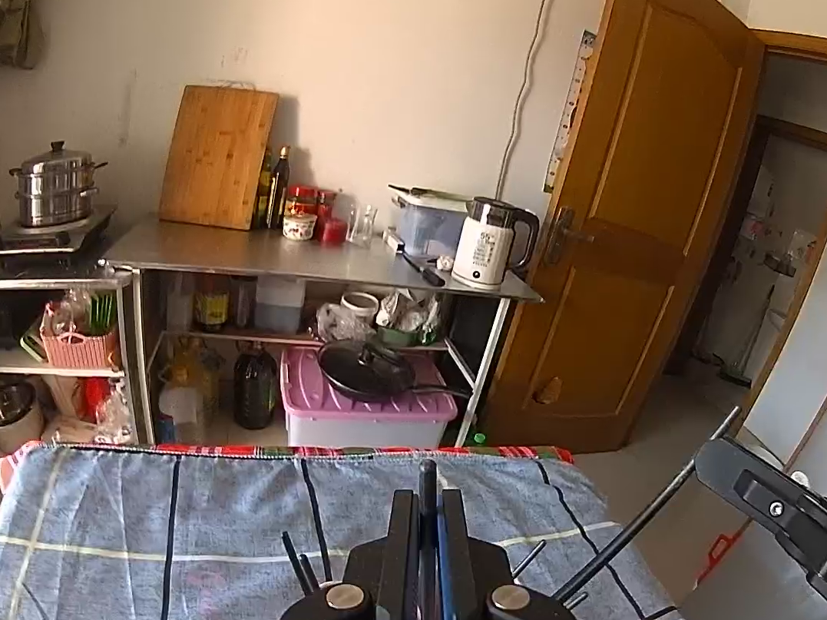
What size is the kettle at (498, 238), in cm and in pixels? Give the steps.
True span ~ 23.5 cm
Edges: (488, 286), (506, 203)
Span in the image = sqrt((506 - 488)**2 + (286 - 203)**2) = 85 px
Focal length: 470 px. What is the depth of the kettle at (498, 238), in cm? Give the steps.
Distance from the camera = focal length * true span / span in the image = 470 * 23.5 / 85 = 129.9 cm
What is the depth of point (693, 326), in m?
3.02
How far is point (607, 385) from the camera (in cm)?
182.9
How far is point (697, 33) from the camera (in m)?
1.08
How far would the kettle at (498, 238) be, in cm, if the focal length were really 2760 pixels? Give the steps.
Distance from the camera = focal length * true span / span in the image = 2760 * 23.5 / 85 = 763.1 cm
